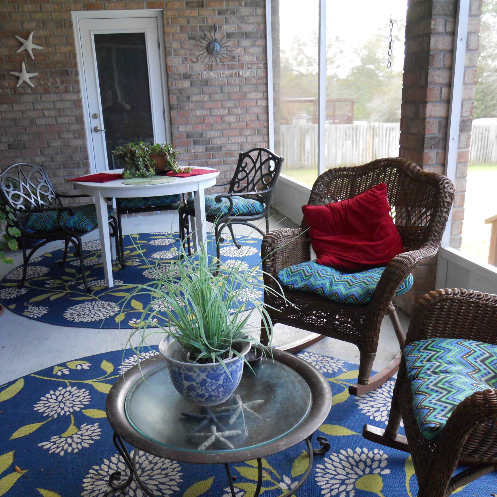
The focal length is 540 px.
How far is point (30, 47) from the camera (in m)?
5.522
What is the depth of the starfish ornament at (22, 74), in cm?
560.4
